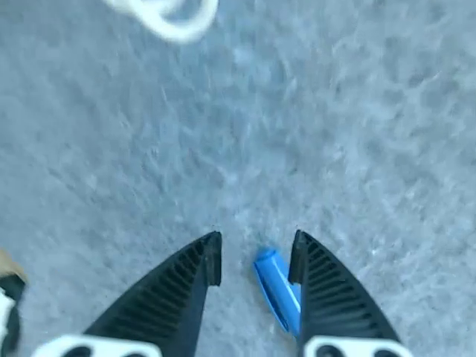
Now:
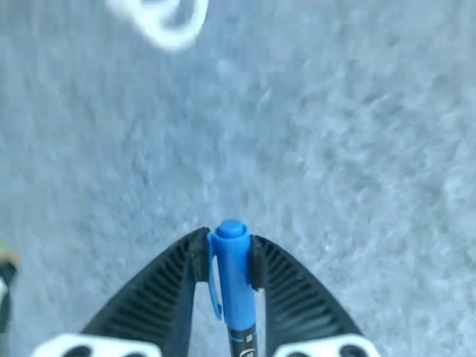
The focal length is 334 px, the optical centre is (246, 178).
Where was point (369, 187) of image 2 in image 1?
[422, 180]
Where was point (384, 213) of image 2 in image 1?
[440, 208]
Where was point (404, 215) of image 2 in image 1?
[464, 210]
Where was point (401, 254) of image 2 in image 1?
[462, 254]
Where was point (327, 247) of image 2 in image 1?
[374, 251]
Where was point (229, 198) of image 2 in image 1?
[257, 201]
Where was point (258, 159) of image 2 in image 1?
[288, 153]
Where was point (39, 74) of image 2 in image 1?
[31, 69]
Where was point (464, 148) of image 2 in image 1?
out of view
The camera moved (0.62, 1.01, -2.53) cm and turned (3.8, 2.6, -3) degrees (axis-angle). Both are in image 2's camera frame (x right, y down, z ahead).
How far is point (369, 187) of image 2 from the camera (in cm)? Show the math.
Same point in image 1: (422, 180)
Lens distortion: small
Corrected for the turn = (422, 180) rotated by (-3.8, -2.6, 3) degrees = (403, 211)
Parallax in x = 403 − 369 = 34 px
Pixels from centre = 403 − 246 = 157 px
Depth = (focal length × move right − pixels from centre × move ahead) / parallax = (334 × 0.62 − 157 × (-2.53)) / 34 = (207.08 − (-397.21)) / 34 = 604.29 / 34 = 17.8 cm
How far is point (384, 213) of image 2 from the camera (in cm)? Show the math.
Same point in image 1: (440, 208)
Lens distortion: small
Corrected for the turn = (440, 208) rotated by (-3.8, -2.6, 3) degrees = (420, 239)
Parallax in x = 420 − 384 = 36 px
Pixels from centre = 420 − 246 = 174 px
Depth = (focal length × move right − pixels from centre × move ahead) / parallax = (334 × 0.62 − 174 × (-2.53)) / 36 = (207.08 − (-440.22)) / 36 = 647.3 / 36 = 18.0 cm
